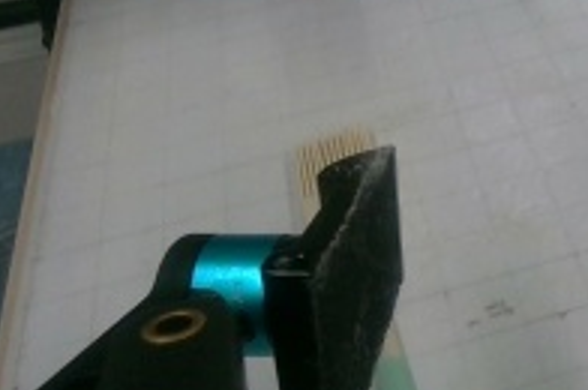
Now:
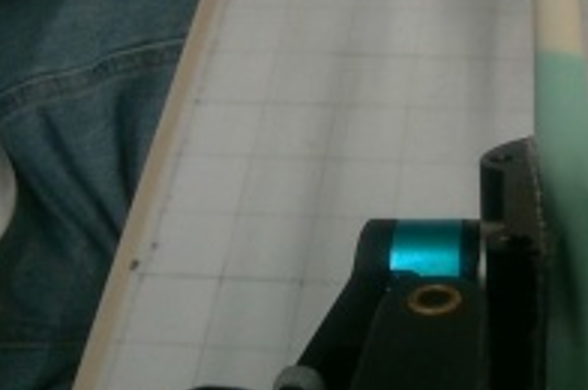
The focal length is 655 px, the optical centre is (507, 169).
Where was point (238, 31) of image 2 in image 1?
[64, 193]
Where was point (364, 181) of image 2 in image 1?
hidden
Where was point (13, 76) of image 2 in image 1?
out of view
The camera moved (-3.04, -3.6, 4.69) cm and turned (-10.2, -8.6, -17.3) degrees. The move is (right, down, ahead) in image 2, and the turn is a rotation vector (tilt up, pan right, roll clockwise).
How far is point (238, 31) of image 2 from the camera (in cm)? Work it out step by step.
Same point in image 1: (64, 193)
Lens distortion: small
Corrected for the turn = (64, 193) rotated by (10.2, 8.6, 17.3) degrees = (214, -32)
Shift in y = -32 − 31 = -63 px
Pixels from centre = -32 − 169 = -201 px
Depth = (focal length × move down − pixels from centre × move ahead) ÷ shift = (655 × (-3.6) − (-201) × 4.69) ÷ (-63) = (-2358 − (-942.69)) ÷ (-63) = -1415.31 ÷ (-63) = 22.5 cm
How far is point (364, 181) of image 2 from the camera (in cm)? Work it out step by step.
Same point in image 1: hidden, so can't triangulate
Estimated depth ≈ 19.8 cm
